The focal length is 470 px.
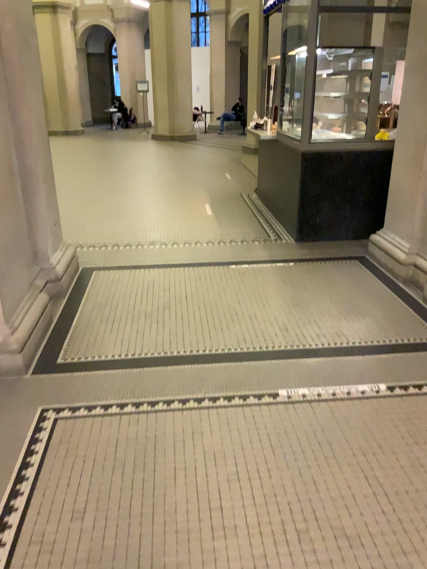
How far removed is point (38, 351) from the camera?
292cm

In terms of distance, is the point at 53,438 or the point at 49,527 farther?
the point at 53,438

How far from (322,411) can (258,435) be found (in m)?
0.38

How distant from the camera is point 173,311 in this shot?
3488 millimetres

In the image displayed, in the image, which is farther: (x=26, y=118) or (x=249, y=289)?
(x=249, y=289)

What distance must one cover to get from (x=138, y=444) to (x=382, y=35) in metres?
4.30

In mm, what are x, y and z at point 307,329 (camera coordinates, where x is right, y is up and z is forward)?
(640, -344, 3211)

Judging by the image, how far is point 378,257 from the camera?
175 inches

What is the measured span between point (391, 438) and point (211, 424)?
846 millimetres

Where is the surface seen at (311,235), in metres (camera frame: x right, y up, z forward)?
(1.03, 0.45, 4.95)

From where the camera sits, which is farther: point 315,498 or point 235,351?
point 235,351

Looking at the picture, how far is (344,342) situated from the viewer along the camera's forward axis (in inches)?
119

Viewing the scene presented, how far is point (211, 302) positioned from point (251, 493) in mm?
1861

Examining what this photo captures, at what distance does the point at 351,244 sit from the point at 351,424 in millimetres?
2875

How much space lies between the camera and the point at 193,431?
7.44ft

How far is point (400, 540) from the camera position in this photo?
1697 millimetres

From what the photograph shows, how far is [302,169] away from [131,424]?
132 inches

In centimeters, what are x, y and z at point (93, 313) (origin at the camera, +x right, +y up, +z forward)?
(-87, -26, 346)

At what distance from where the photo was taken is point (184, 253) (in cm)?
462

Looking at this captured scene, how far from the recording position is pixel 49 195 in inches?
150

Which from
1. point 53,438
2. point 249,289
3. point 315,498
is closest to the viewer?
point 315,498

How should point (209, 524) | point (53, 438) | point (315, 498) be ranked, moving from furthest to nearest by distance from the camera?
1. point (53, 438)
2. point (315, 498)
3. point (209, 524)

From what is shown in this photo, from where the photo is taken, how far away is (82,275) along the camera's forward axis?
4.12m
